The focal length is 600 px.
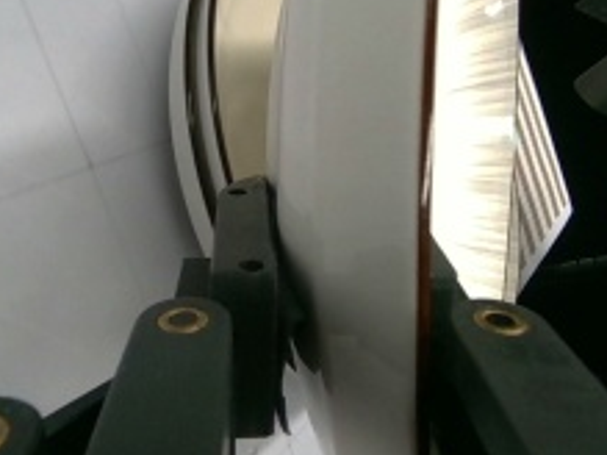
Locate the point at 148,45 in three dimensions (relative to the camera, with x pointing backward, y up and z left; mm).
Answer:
(-172, 54, 46)

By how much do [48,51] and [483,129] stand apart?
0.147 meters

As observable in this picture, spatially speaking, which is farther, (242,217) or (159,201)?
(159,201)

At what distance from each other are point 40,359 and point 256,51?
0.277 feet

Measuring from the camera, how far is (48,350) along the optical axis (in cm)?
13.4

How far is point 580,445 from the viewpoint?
0.056 metres

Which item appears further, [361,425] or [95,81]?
[95,81]

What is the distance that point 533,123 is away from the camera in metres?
0.448

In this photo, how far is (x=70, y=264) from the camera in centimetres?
14.2

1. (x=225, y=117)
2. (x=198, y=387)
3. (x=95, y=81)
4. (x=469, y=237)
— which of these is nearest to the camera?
(x=198, y=387)

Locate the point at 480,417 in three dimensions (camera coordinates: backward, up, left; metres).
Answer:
(-0.065, -0.020, -0.018)

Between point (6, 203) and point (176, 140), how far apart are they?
4.2cm

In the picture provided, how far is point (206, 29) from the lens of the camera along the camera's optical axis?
0.131 m

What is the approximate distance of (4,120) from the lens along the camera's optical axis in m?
0.133

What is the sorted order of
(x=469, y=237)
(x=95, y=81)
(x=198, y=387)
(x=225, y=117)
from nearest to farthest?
1. (x=198, y=387)
2. (x=225, y=117)
3. (x=95, y=81)
4. (x=469, y=237)

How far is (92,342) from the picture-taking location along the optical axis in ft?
0.471

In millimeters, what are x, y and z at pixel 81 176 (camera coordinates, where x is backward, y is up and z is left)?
(-148, 13, 56)

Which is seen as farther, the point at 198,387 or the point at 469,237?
the point at 469,237

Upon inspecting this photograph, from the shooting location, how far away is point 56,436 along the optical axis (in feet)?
0.212

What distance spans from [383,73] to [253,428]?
0.050 m

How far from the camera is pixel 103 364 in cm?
14.5

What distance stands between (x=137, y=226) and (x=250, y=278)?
88 millimetres

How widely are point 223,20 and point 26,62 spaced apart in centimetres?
5.1
